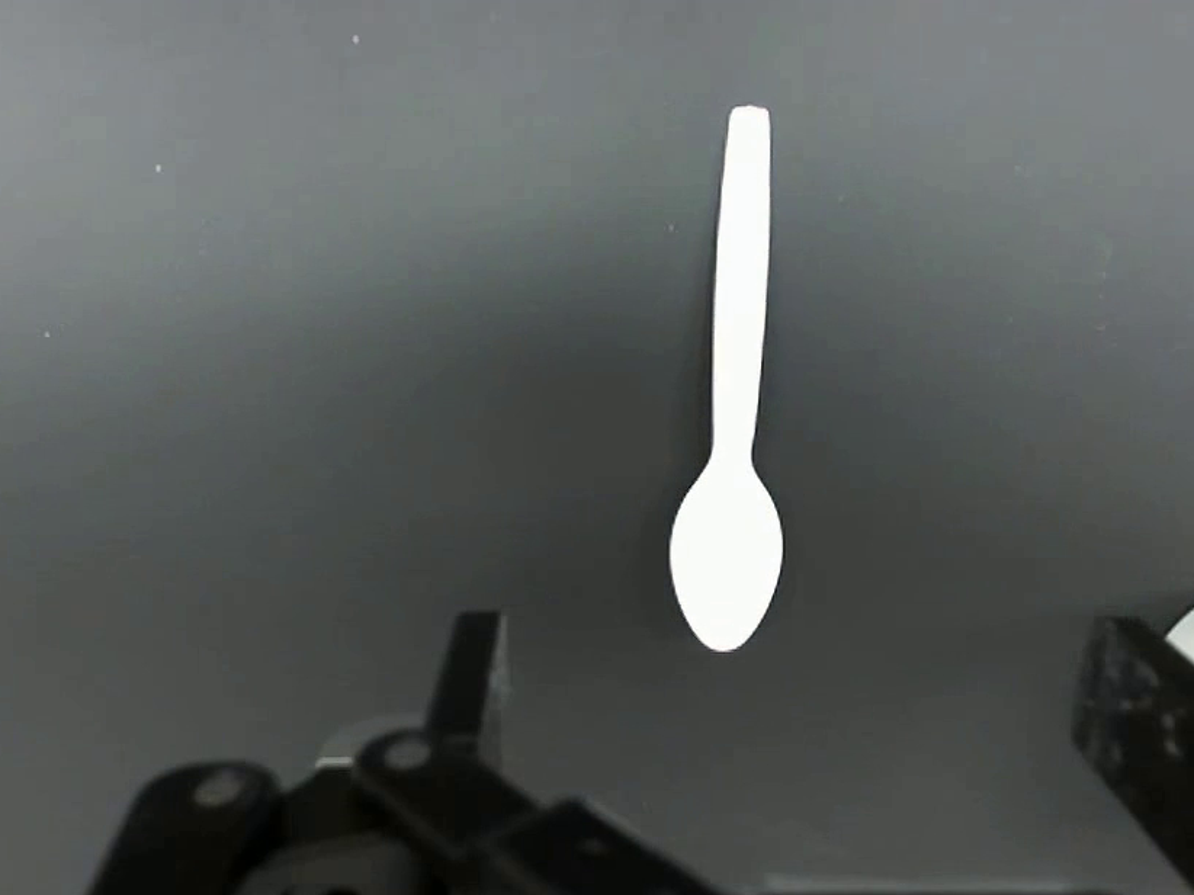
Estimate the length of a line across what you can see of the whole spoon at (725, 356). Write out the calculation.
Real size ≈ 14.4 cm
Endpoints: (725, 140), (725, 651)
Size in pixels = 651 - 140 = 511 px
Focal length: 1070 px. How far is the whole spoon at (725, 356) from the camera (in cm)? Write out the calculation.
Depth = focal length * real size / size in pixels = 1070 * 14.4 / 511 = 30.2 cm
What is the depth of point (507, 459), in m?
0.303
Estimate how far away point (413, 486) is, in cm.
30.5
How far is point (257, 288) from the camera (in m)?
0.287
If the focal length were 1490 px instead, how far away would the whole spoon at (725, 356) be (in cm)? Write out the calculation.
Depth = focal length * real size / size in pixels = 1490 * 14.4 / 511 = 42.0 cm
